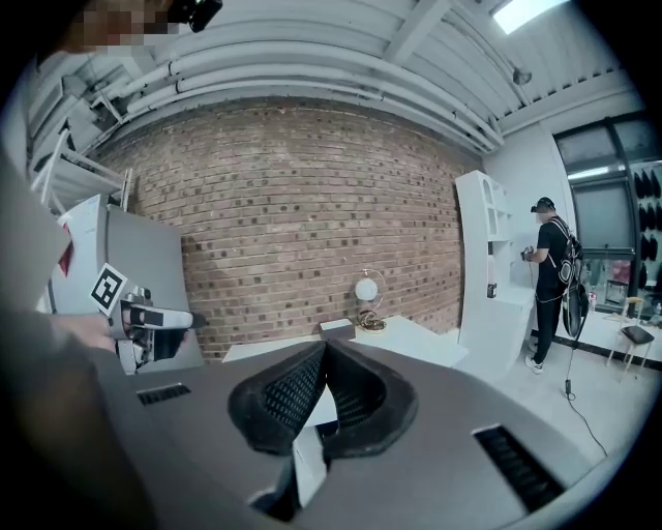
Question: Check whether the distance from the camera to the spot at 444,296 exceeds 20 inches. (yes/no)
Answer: yes

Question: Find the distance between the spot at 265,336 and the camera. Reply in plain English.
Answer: The depth at the spot at 265,336 is 35 inches.

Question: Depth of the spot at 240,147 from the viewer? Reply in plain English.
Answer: The spot at 240,147 appears at a camera distance of 32 inches.

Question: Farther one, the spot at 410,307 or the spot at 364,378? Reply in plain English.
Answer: Of the spot at 410,307 and the spot at 364,378, the more distant from the viewpoint is the spot at 410,307.

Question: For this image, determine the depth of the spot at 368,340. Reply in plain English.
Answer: The z-distance from the camera to the spot at 368,340 is 34 inches.

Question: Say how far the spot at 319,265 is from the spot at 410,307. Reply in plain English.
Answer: As the crow flies, the spot at 319,265 to the spot at 410,307 is 33 inches.

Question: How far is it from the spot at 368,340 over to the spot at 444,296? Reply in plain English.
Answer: The spot at 368,340 and the spot at 444,296 are 38 inches apart.

